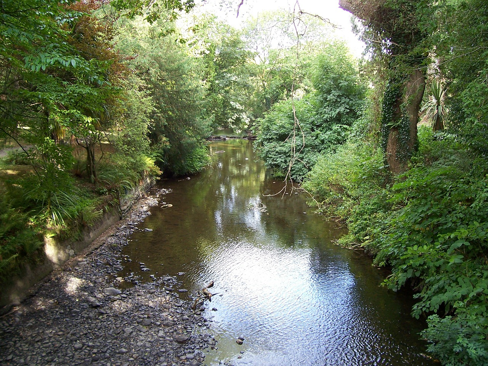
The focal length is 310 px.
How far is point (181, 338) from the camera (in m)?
4.984
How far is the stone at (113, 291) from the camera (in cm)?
616.0
